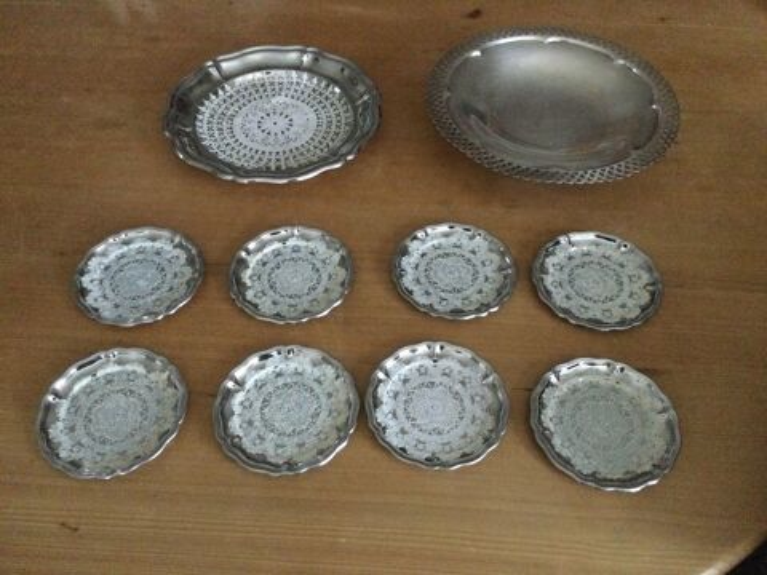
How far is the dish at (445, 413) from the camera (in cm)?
49.1
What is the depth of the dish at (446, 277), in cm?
56.4
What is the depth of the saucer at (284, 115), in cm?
67.9
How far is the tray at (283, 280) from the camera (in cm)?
56.2
